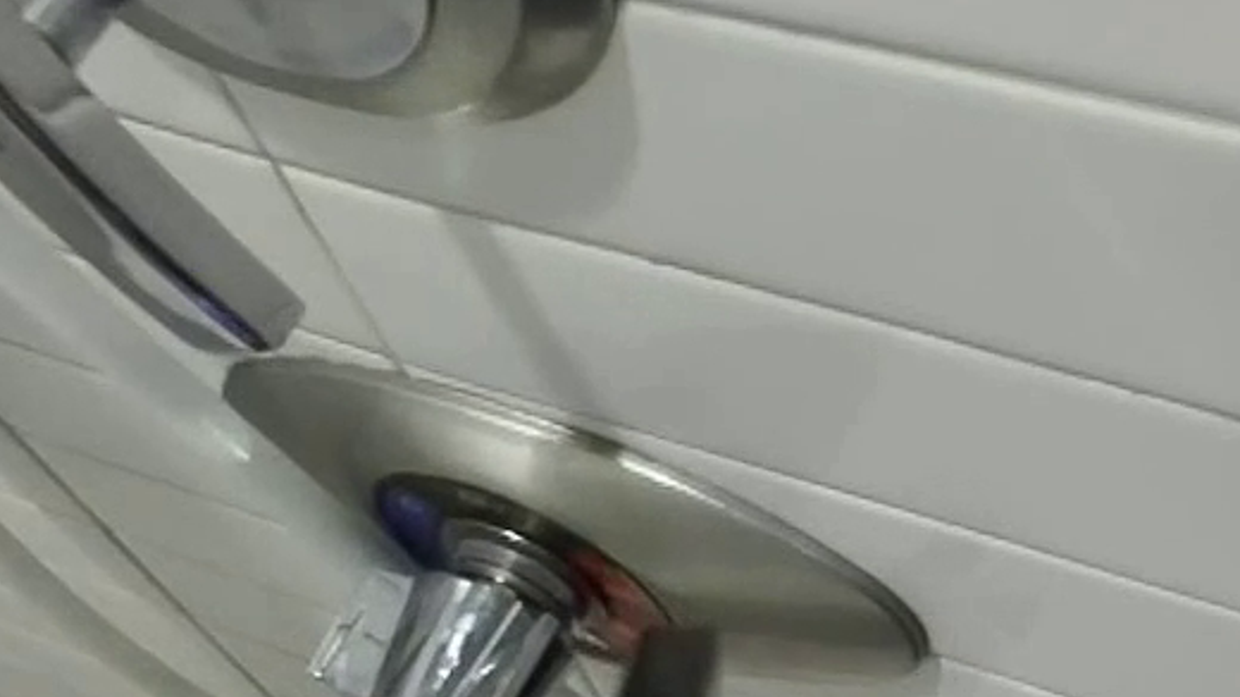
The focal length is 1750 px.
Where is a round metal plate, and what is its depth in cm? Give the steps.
Position in the image: (428, 452)
Edge pixels: (232, 373), (886, 675)
Apparent size = √((886 − 232)² + (675 − 373)²) = 720 px
True size ≈ 18.9 cm
Depth = focal length × true size ÷ apparent size = 1750 × 18.9 ÷ 720 = 45.9 cm
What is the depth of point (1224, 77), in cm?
24.3
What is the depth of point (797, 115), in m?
0.28
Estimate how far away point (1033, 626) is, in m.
0.41
